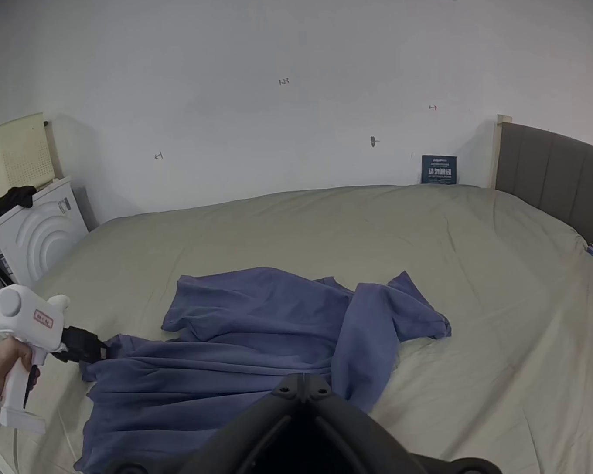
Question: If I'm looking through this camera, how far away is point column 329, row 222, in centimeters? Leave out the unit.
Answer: 68.5

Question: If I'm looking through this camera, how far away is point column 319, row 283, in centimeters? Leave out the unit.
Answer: 42.8

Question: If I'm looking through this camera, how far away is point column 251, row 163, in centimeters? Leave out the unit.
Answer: 105.4

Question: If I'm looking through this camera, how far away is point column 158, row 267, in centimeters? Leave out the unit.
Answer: 59.2

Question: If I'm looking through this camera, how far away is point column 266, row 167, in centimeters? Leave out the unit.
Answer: 105.9

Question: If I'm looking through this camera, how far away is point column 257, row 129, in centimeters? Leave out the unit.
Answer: 98.7

